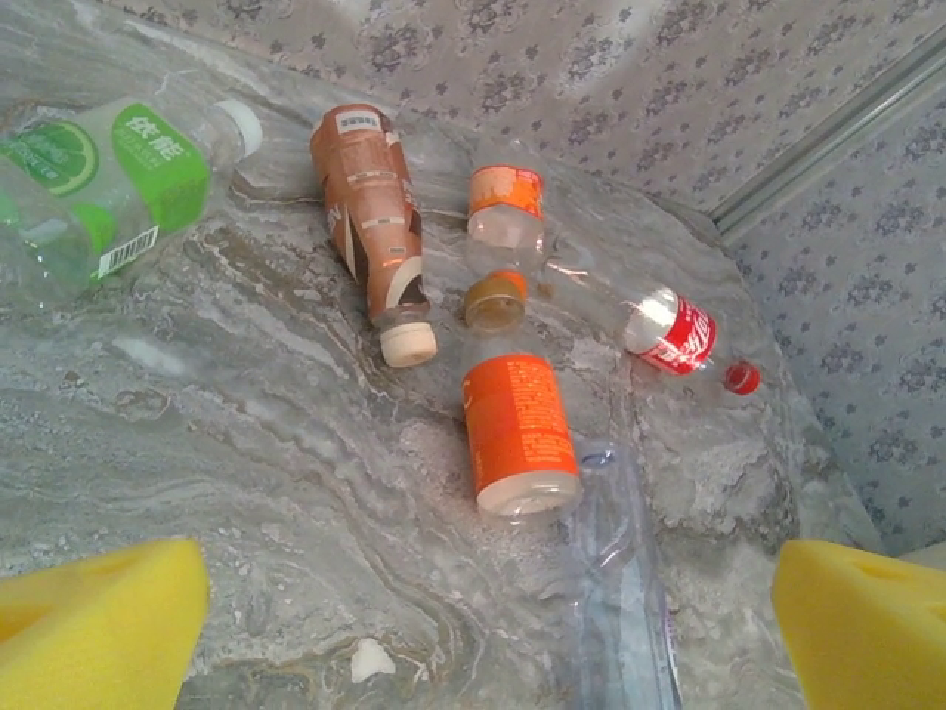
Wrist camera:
- If the camera's axes are x right, y down, z forward, what are the coordinates of the small white scrap relative to the camera, in cm?
= (-5.3, 13.9, 26.7)
- Suppose the fingertips of the gripper sit at the origin. Along the camera axes, x right, y down, z forward, where is the orange label, in cm?
= (1.8, -14.7, 33.8)
